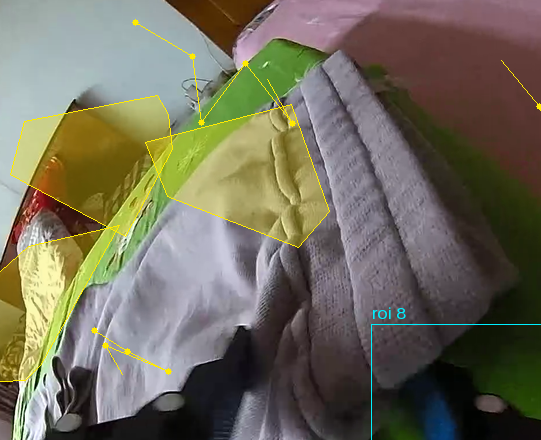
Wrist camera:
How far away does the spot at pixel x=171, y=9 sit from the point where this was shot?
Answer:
1.38 m.
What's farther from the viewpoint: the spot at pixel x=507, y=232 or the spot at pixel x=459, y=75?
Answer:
The spot at pixel x=459, y=75.
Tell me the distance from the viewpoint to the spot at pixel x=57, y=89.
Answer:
1.45 m.
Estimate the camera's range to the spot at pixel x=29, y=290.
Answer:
1.52 m.
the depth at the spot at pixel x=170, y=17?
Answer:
1.40 m.
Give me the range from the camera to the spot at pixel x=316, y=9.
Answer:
0.79 m.
